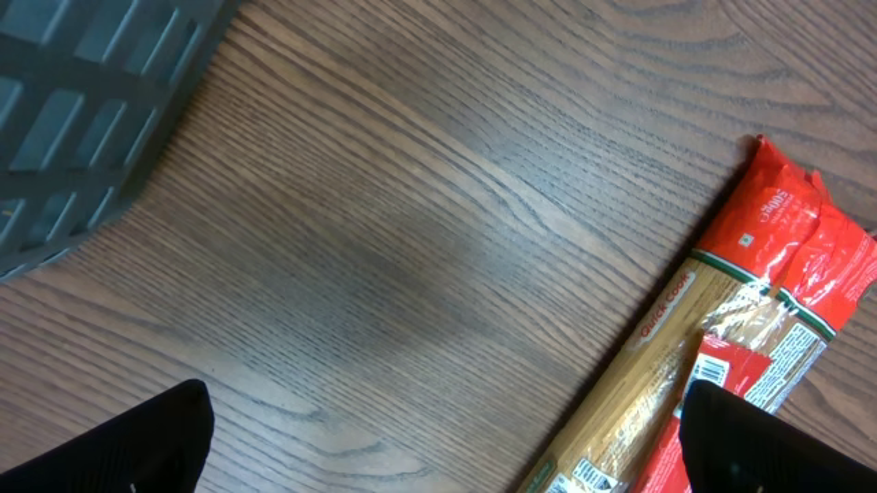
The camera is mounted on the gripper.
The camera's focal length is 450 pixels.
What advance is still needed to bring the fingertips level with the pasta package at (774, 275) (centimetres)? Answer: Estimated 11.1 centimetres.
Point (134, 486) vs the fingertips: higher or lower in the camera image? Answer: Point (134, 486) is lower in the camera image.
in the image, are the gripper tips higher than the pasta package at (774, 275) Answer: No.
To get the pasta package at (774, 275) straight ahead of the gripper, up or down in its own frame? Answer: The gripper should go down.
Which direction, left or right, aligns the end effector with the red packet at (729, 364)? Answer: Hmm, right.
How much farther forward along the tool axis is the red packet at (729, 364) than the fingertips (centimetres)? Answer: 9.1 centimetres more.
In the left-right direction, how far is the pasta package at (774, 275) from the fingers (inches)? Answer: It's 6.3 inches to the right.
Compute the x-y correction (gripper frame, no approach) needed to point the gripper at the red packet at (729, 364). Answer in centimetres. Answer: The gripper should go 13.6 centimetres to the right and 6.8 centimetres down.
